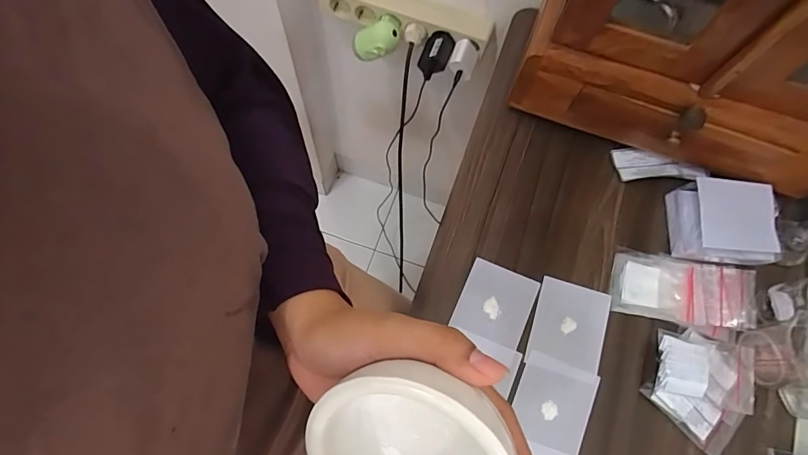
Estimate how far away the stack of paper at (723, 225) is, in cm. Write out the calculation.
Opposite edges: (666, 217), (776, 217)
Actual size ≈ 13.3 cm
Size in the image = 776 - 666 = 110 px
Focal length ≈ 440 px
Depth = focal length × actual size / size in the image = 440 × 13.3 / 110 = 53.2 cm
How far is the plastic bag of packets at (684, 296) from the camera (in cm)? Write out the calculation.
Opposite edges: (611, 280), (757, 305)
Actual size ≈ 17.7 cm
Size in the image = √((757 - 611)² + (305 - 280)²) = 148 px
Depth = focal length × actual size / size in the image = 440 × 17.7 / 148 = 52.6 cm
